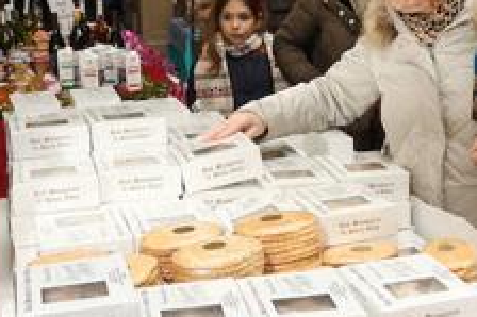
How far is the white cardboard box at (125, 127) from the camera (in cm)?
227.5
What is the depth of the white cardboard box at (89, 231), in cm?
192.5
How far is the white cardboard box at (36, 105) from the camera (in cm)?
277.9
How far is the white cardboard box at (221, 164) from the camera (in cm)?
221.3
